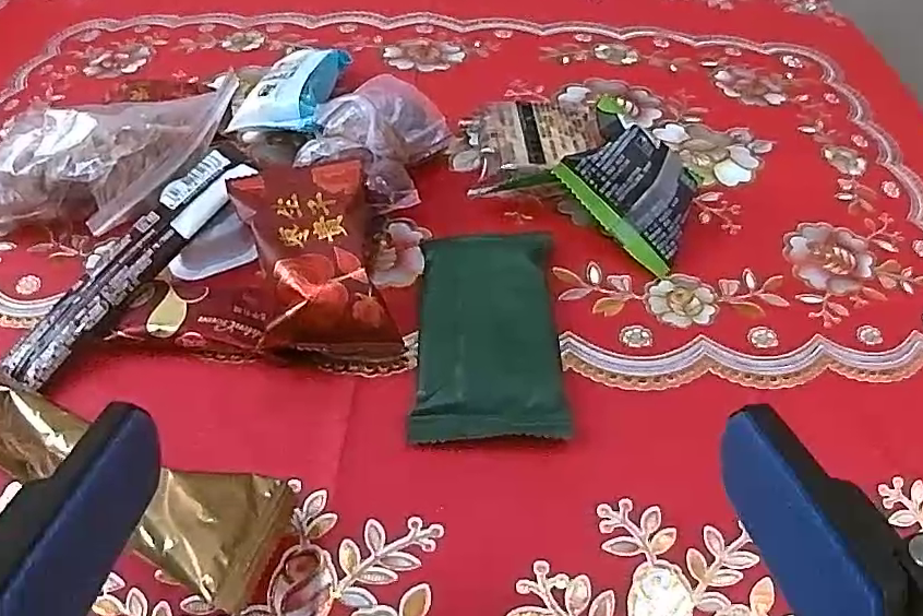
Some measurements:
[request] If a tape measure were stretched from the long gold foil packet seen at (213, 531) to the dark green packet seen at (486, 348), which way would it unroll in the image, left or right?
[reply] right
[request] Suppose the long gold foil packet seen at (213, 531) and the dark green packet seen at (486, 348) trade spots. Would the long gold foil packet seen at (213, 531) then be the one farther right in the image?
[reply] yes
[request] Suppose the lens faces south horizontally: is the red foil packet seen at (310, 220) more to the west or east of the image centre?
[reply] east
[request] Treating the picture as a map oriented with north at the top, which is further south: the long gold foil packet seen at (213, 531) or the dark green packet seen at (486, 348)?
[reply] the long gold foil packet
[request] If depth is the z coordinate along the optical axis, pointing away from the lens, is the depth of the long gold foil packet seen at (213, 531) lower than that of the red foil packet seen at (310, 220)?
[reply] yes
